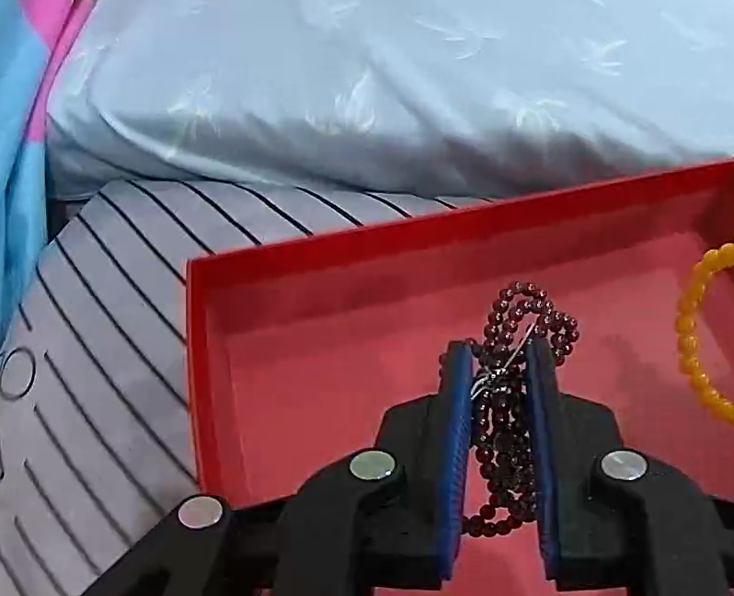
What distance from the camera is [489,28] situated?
0.941 feet

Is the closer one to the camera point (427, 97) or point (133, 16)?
point (427, 97)

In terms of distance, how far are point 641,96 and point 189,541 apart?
284mm

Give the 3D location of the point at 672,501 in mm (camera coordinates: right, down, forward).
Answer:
(37, 28, 62)

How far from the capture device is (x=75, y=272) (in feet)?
0.834

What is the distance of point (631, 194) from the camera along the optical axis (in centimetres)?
21.1

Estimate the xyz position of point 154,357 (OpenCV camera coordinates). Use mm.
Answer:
(-91, 27, 228)

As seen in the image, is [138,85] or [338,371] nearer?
[338,371]

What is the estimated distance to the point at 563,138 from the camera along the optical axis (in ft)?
0.792

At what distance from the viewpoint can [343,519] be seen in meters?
0.069

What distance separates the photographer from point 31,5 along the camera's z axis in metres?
0.254

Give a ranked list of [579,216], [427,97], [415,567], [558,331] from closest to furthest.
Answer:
[415,567], [558,331], [579,216], [427,97]

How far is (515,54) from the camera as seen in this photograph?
27.2 centimetres

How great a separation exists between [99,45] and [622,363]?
13.00 inches

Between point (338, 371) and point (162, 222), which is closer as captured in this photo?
point (338, 371)

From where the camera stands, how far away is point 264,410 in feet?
0.687

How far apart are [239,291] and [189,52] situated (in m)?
0.157

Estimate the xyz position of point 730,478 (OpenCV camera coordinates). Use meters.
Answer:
(0.133, 0.076, 0.177)

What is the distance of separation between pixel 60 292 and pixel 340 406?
150mm

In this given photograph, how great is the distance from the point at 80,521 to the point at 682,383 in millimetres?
245

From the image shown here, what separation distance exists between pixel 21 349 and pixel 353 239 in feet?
0.557

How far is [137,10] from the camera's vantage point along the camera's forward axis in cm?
31.2

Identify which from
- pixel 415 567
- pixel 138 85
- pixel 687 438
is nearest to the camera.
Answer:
pixel 415 567
